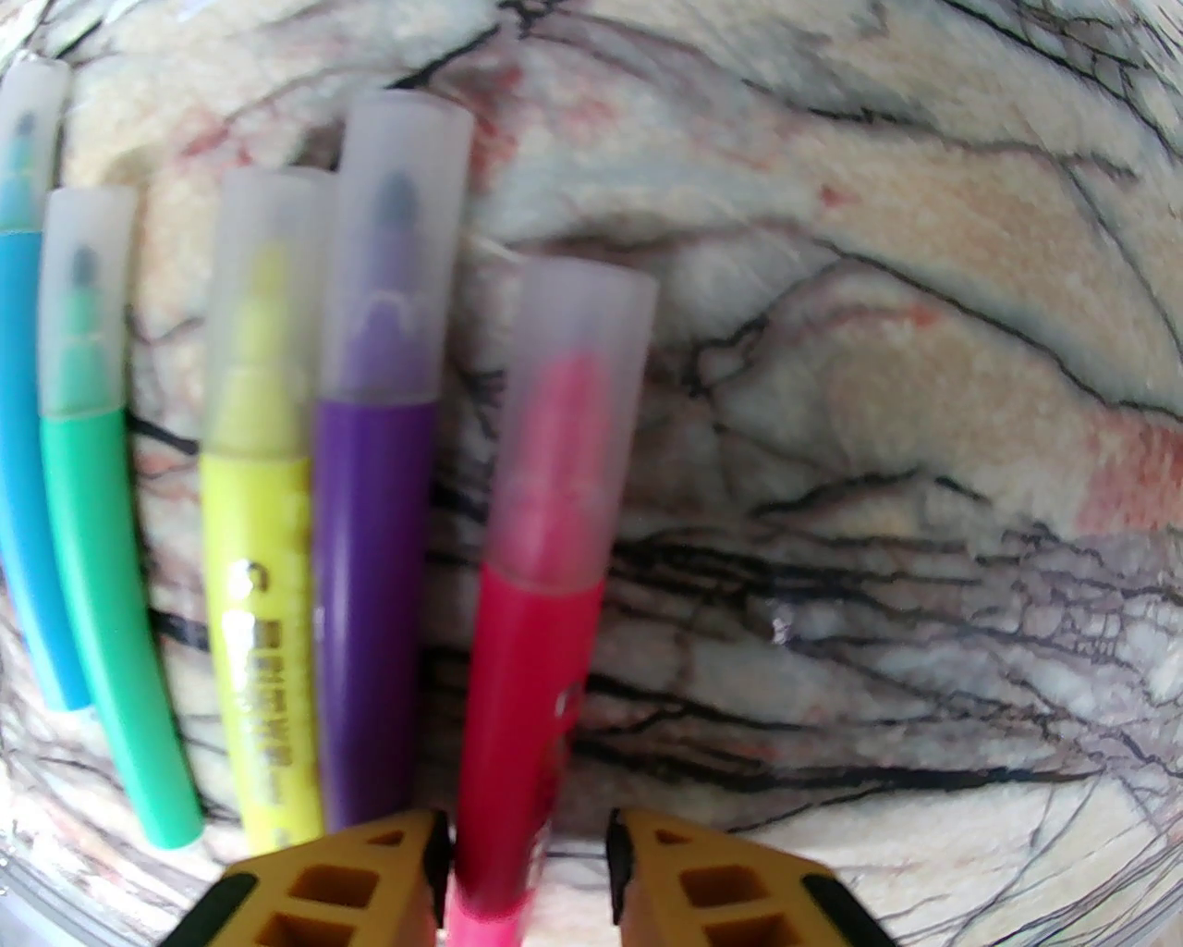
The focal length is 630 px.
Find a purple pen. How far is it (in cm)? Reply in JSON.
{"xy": [404, 155], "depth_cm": 6.3}
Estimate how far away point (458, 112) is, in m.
0.065
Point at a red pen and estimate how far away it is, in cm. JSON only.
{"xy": [580, 333], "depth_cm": 6.0}
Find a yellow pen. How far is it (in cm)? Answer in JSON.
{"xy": [269, 267], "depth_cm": 6.9}
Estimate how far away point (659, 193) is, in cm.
6.9
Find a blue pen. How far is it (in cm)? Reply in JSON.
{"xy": [47, 626], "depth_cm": 8.7}
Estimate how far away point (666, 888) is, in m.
0.062
